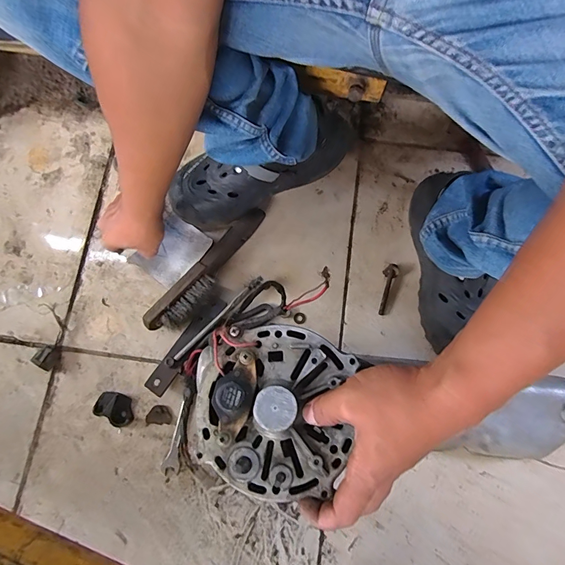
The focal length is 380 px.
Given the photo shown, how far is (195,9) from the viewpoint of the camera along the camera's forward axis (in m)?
0.24

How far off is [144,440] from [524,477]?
1.727 feet

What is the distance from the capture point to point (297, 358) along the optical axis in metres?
0.32

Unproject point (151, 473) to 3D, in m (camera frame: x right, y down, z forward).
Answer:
(-0.176, 0.257, 0.509)

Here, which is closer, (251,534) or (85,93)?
(251,534)

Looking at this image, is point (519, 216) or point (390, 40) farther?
point (519, 216)

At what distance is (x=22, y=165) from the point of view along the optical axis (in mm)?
614

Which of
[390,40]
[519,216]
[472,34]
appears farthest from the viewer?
[519,216]

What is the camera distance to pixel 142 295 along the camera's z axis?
0.57m

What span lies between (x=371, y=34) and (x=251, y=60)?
150mm

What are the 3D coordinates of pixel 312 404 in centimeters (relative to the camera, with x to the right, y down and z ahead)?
(2.3, 9.5, 29.6)

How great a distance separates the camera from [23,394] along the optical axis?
0.53m

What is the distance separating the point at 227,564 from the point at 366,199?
1.808 ft

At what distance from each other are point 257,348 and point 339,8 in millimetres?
281

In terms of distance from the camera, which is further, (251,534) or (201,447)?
(251,534)

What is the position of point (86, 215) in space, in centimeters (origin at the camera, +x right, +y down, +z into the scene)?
(-31.1, -10.6, 59.9)

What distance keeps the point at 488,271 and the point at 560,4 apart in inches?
10.14

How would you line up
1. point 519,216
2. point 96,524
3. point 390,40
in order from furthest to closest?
point 96,524 → point 519,216 → point 390,40

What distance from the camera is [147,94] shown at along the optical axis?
0.29 metres

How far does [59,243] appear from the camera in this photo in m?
0.58

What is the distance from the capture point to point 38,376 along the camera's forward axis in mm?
535

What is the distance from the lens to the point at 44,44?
1.064ft

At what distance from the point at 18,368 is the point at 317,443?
469 millimetres
